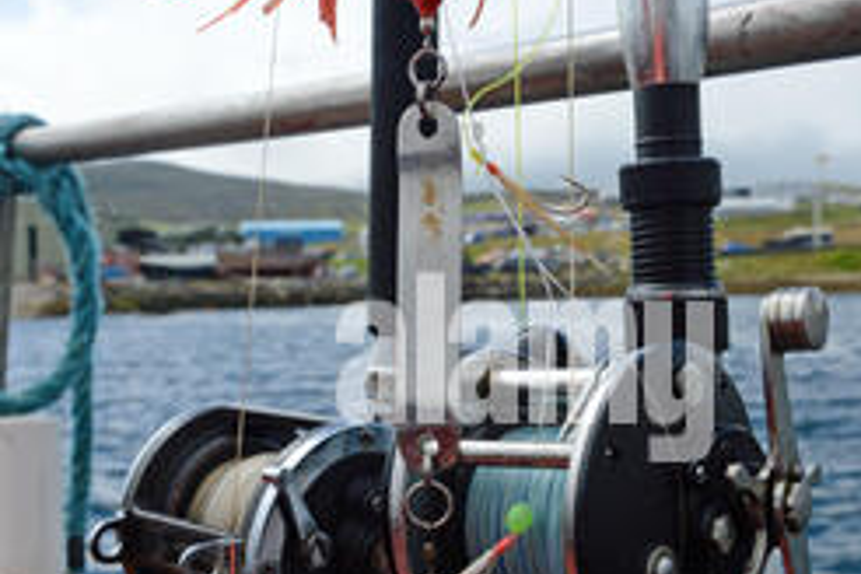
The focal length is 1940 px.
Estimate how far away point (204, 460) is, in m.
0.73
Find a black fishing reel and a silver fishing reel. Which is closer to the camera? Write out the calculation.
Black fishing reel: at (596, 519), depth ≈ 54.4 cm
Silver fishing reel: at (264, 533), depth ≈ 61.2 cm
Depths: 54.4 < 61.2
Closer: black fishing reel
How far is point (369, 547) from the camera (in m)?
0.64
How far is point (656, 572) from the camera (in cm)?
55.3
